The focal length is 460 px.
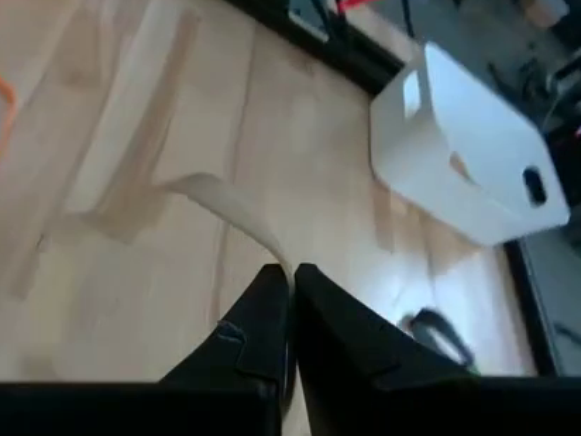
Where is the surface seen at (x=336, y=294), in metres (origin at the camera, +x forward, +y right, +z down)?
(0.088, 0.008, 0.014)

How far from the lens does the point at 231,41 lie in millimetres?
407

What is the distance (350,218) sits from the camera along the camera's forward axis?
392mm

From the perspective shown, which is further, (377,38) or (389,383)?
(377,38)

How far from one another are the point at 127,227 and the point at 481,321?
33.8 centimetres

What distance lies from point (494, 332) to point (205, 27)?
1.261 ft

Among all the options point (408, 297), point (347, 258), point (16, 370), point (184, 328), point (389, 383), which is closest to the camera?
point (389, 383)

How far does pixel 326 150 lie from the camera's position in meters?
0.418

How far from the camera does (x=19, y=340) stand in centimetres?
19.8

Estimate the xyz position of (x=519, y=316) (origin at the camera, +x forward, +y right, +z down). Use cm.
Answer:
(48.8, 23.3, 10.1)

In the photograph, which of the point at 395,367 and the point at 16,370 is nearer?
the point at 395,367

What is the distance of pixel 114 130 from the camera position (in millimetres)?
284

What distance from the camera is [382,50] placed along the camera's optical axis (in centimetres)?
54.3

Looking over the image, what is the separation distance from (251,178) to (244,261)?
7.1 cm

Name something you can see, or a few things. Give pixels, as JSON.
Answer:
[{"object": "tan rubber band", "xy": [227, 208]}]

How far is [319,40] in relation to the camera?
46.6 cm

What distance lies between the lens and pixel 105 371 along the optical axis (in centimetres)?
21.6

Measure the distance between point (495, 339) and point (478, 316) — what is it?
26 millimetres
